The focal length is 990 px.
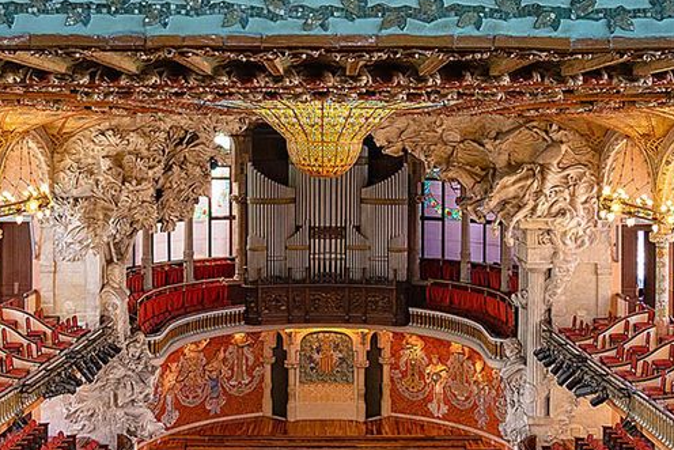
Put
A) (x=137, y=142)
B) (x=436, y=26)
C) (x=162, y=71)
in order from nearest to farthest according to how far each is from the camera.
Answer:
(x=436, y=26) < (x=162, y=71) < (x=137, y=142)

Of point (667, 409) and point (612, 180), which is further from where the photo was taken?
point (612, 180)

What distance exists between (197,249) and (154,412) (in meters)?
4.76

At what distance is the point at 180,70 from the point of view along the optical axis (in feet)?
21.2

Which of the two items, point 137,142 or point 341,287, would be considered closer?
point 137,142

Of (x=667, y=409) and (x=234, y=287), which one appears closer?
(x=667, y=409)

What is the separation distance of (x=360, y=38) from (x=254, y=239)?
22341 millimetres

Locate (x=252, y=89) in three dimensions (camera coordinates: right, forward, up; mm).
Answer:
(-604, 6999, 969)

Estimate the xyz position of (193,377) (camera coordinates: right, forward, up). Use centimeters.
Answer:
(-412, 2846, -437)

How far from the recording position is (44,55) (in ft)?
17.8

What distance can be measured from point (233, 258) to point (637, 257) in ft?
38.0

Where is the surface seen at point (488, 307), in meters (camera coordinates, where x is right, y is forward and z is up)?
(3.91, 25.49, -2.13)

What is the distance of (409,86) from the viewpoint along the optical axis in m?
6.51

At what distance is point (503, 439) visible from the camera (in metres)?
27.1

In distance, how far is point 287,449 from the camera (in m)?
27.4

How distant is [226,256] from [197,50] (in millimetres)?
23838

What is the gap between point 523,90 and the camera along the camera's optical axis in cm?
719

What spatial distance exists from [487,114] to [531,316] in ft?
16.3

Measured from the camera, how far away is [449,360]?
93.9 feet

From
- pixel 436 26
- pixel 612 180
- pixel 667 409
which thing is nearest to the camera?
pixel 436 26

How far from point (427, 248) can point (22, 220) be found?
39.3ft

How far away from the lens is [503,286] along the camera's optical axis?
26.0 metres

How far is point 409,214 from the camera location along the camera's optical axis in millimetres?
27145
